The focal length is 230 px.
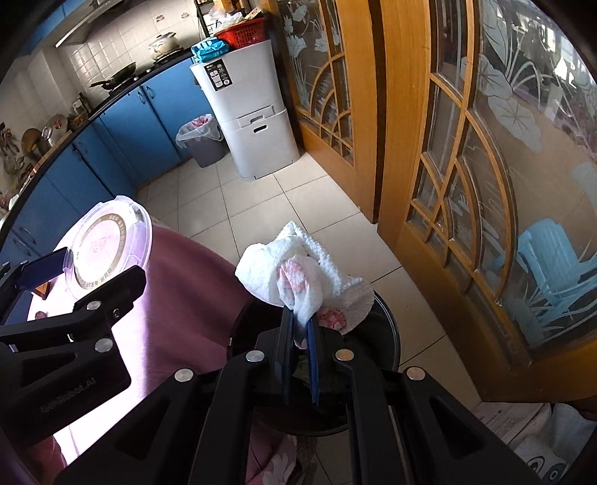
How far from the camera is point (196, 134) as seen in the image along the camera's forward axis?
1.165 m

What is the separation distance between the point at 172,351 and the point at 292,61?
42.49 inches

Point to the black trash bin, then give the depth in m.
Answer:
(388, 336), 0.250 m

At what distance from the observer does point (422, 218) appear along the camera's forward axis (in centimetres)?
54.3

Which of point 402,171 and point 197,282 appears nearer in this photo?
point 197,282

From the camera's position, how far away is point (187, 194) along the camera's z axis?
1.255 m

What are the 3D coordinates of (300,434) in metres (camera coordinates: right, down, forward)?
(0.002, 0.204, 0.198)

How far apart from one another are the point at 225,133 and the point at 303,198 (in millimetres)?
500

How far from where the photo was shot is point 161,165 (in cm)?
140.3

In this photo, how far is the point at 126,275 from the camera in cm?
9.4

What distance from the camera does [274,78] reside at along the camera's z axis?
0.797 metres

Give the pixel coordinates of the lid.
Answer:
(108, 254)

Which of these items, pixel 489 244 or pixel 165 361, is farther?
pixel 489 244

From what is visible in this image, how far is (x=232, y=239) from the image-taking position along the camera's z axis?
980 millimetres

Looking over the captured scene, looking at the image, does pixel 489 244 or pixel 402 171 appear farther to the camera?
pixel 402 171

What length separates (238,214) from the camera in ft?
3.464

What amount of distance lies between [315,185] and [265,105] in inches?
17.90

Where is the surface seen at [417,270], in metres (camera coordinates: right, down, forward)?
(0.377, 0.056, 0.655)

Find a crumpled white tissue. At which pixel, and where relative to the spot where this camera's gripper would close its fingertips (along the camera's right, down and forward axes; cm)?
(299, 272), offset (-0.1, -2.7, -1.9)

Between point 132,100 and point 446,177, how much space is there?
66.87 inches
